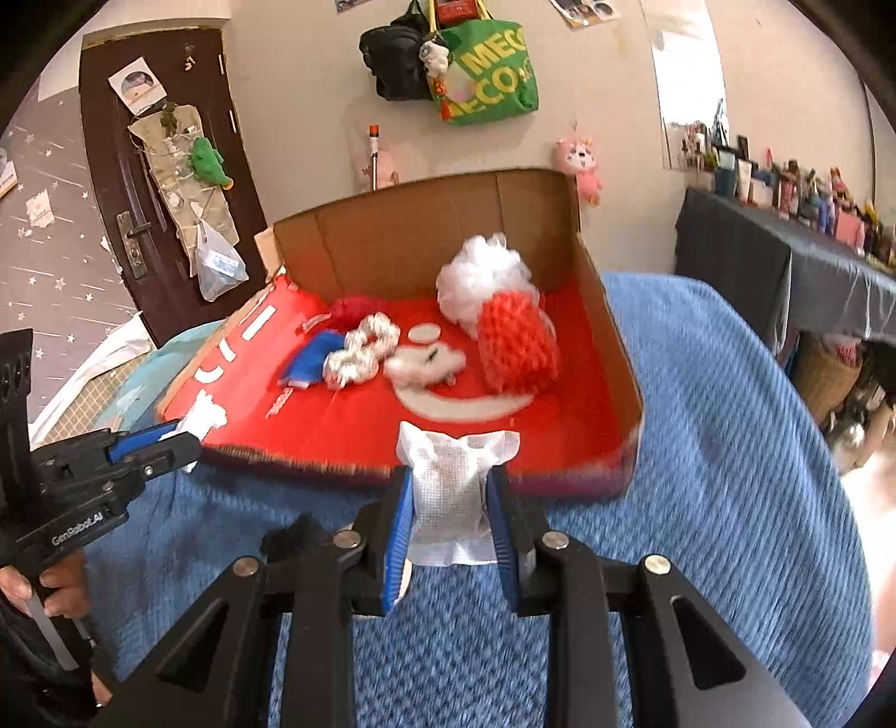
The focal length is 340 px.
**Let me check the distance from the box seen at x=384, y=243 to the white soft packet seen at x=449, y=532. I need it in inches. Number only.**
12.9

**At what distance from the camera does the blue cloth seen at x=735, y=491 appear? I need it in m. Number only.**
0.149

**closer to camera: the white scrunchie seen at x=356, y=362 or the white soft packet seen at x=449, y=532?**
white soft packet

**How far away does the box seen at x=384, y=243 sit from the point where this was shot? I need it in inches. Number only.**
13.9

